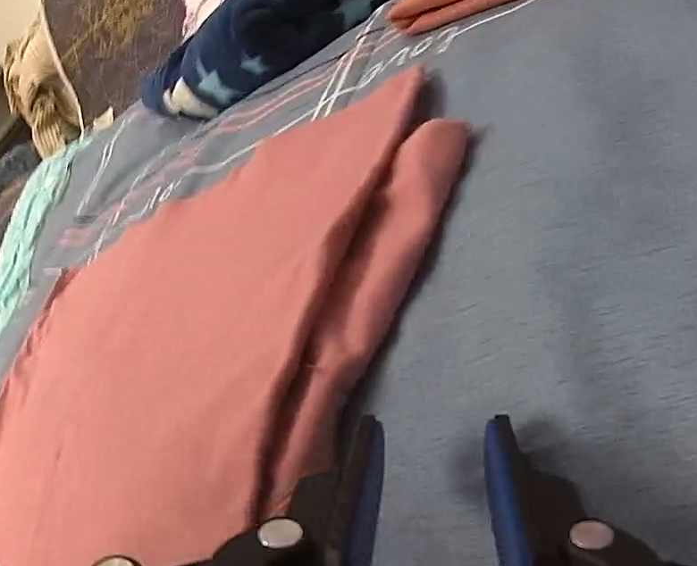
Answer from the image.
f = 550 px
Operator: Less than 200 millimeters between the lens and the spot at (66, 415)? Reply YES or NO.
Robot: NO
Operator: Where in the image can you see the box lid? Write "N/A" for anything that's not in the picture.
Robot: N/A
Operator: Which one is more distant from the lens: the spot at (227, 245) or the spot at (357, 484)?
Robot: the spot at (227, 245)
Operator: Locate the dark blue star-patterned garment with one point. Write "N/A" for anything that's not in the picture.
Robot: (285, 29)
